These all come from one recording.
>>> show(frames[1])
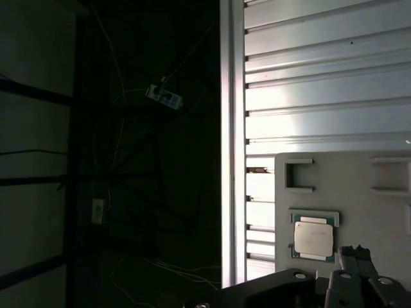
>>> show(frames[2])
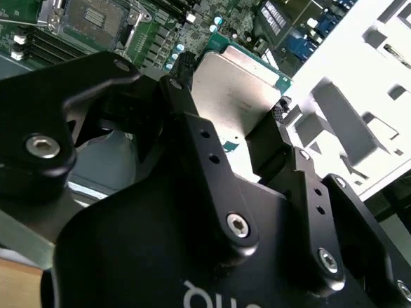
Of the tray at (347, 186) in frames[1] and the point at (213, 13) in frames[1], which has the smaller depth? tray at (347, 186) in frames[1]
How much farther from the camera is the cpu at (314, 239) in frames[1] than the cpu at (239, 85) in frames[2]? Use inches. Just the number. 6.2
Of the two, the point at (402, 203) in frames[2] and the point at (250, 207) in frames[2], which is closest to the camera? point at (250, 207) in frames[2]
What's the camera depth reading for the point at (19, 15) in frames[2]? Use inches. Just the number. 11.5
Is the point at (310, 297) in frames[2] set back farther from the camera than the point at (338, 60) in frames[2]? no
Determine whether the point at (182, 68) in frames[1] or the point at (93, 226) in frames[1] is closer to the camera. point at (182, 68) in frames[1]
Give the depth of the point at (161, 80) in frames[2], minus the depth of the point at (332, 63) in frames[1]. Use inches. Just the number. -7.4
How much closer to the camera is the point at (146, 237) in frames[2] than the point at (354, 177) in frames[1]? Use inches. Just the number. 8.8
